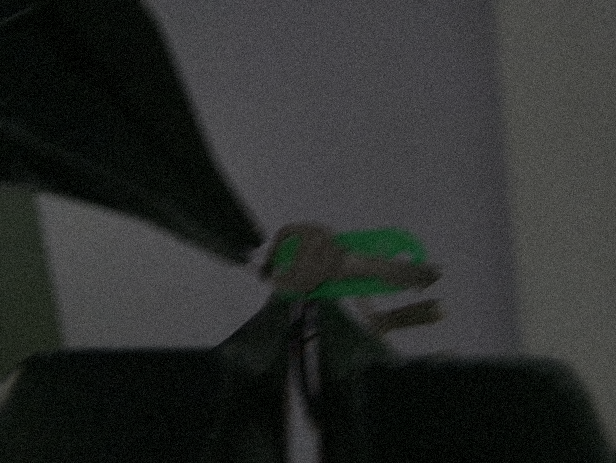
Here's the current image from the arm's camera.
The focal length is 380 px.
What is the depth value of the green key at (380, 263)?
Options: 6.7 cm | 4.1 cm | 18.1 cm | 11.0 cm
11.0 cm
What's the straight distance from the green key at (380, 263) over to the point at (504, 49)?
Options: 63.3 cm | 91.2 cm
63.3 cm
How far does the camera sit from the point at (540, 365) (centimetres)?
3.4 cm.
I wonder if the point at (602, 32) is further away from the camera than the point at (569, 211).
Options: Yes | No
No
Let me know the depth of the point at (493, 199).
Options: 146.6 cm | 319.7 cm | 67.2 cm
67.2 cm
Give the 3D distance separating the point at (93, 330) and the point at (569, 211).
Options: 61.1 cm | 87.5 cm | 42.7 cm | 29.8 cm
87.5 cm
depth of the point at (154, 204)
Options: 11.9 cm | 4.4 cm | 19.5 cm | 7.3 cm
11.9 cm
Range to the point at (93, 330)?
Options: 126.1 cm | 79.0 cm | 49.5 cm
79.0 cm
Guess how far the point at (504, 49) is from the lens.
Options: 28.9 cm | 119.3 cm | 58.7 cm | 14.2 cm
58.7 cm
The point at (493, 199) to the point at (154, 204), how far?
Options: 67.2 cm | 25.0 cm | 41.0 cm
67.2 cm
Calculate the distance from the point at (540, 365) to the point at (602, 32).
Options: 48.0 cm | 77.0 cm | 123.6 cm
48.0 cm
